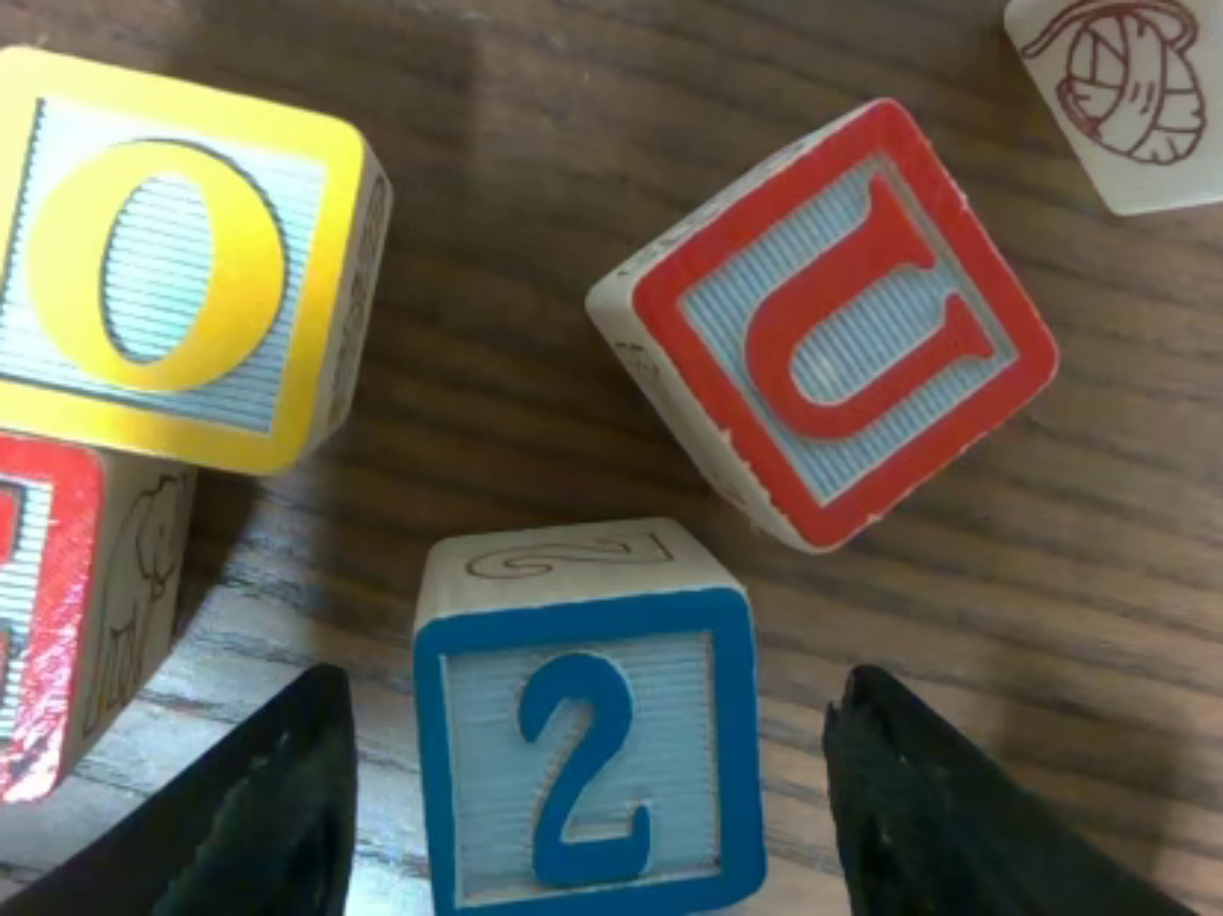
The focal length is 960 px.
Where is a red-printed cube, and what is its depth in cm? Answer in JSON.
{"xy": [819, 323], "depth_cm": 8.2}
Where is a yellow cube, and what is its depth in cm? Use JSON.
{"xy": [175, 205], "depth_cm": 7.4}
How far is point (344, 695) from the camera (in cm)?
9.3
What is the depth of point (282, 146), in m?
0.075
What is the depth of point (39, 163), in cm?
7.3
